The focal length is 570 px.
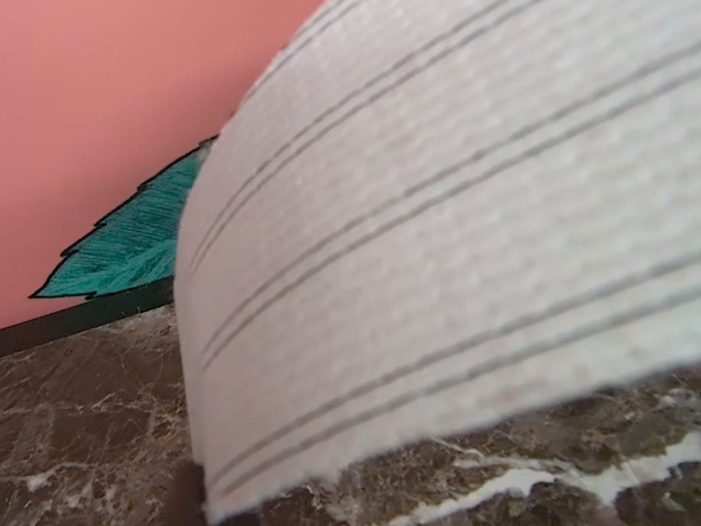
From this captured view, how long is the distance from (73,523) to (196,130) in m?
0.178

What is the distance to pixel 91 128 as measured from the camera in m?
0.258

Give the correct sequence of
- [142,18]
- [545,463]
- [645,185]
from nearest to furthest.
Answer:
1. [645,185]
2. [142,18]
3. [545,463]

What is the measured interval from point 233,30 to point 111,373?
0.169 metres

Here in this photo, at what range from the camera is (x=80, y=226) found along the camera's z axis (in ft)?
0.949

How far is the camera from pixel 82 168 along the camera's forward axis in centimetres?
26.9

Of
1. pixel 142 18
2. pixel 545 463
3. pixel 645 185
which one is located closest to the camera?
pixel 645 185

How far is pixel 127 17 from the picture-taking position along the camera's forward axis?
9.19 inches

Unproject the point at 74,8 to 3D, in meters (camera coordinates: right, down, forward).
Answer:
(-0.120, -0.104, 0.219)

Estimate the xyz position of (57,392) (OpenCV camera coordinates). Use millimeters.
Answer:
(-140, 59, 259)

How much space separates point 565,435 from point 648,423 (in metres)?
0.035

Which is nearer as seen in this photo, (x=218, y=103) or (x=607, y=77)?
(x=607, y=77)

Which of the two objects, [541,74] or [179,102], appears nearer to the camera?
[541,74]

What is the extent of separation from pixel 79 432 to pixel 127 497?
38 millimetres

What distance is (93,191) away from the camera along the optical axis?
28.1 cm

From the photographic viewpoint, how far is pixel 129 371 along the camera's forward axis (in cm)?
27.1

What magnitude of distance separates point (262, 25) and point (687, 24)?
0.245 meters

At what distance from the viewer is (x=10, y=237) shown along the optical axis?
0.890ft

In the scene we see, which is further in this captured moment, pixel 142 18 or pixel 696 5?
pixel 142 18

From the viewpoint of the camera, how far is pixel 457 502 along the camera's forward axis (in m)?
0.255

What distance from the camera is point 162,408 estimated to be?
0.263 meters

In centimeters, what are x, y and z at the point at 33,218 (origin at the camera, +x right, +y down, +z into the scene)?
(-16.6, -2.0, 27.2)

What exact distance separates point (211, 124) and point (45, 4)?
10.3cm
